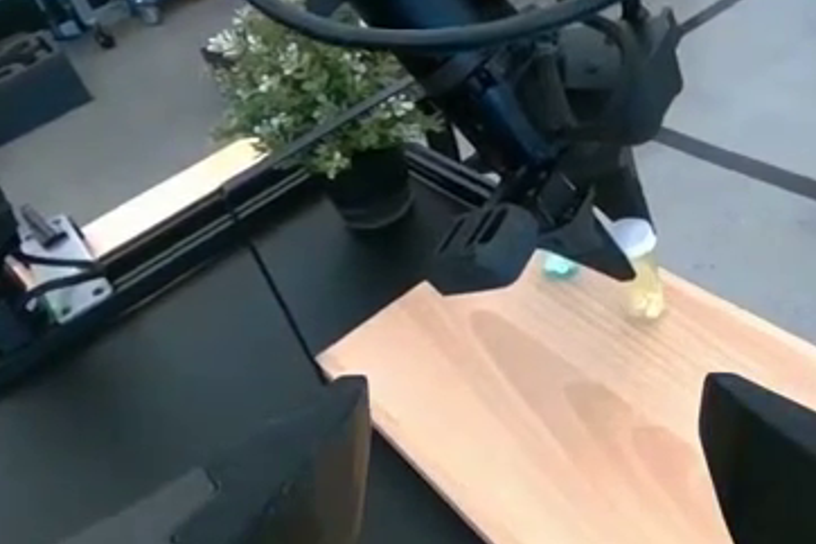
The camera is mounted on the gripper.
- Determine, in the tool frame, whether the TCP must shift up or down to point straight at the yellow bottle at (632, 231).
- down
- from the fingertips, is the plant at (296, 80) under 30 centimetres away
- nope
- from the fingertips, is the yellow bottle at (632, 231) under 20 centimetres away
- nope
